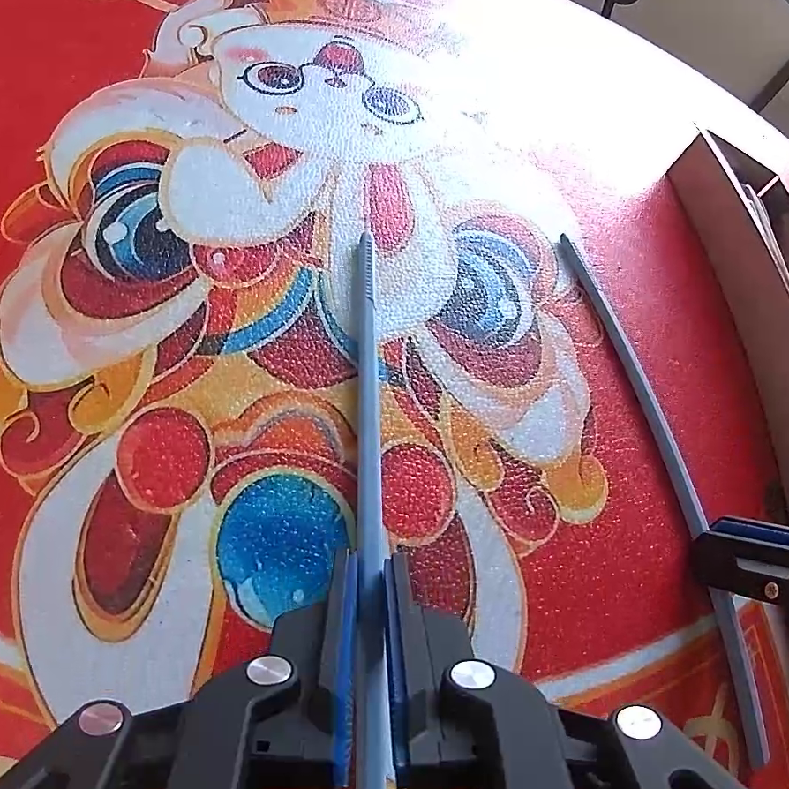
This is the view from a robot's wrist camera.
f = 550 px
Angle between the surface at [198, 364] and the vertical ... 90 deg
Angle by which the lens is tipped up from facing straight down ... 32 deg
